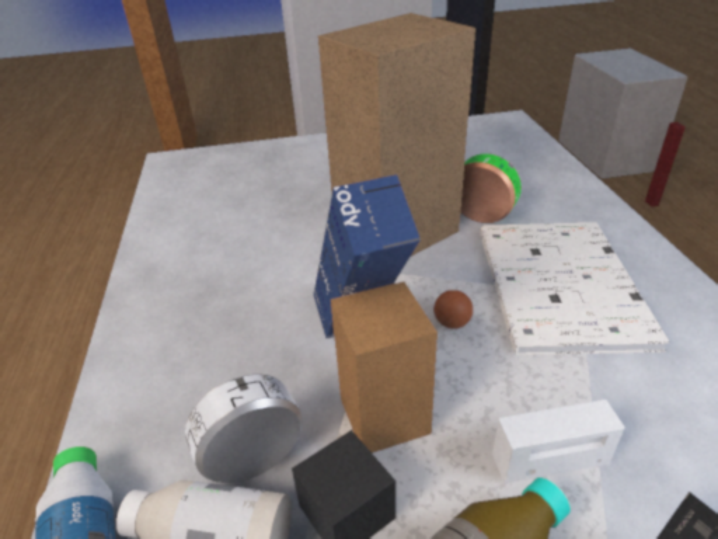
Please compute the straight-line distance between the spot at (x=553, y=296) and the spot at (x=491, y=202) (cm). 16.1
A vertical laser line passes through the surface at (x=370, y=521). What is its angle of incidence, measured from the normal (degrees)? 90
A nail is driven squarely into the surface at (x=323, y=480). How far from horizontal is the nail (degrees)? 90
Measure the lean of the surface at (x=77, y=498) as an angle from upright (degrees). 68
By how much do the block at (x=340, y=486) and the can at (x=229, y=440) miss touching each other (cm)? 3.5
